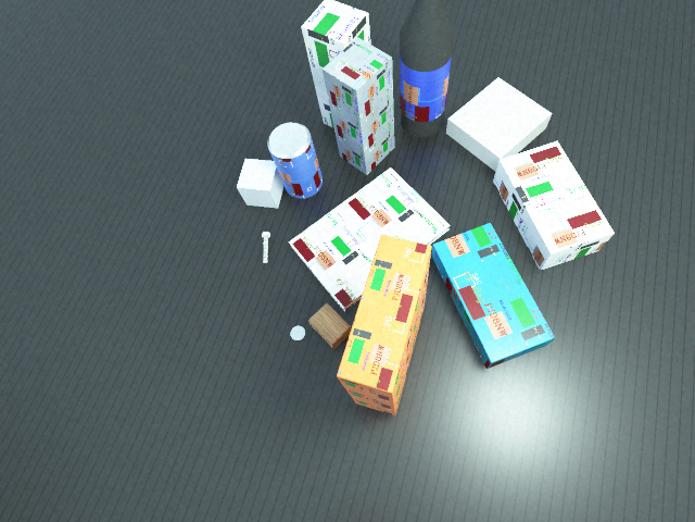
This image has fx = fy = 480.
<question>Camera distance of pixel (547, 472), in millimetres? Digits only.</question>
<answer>605</answer>
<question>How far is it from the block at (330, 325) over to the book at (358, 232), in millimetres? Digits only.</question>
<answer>160</answer>
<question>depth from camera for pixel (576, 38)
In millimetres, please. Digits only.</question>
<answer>880</answer>
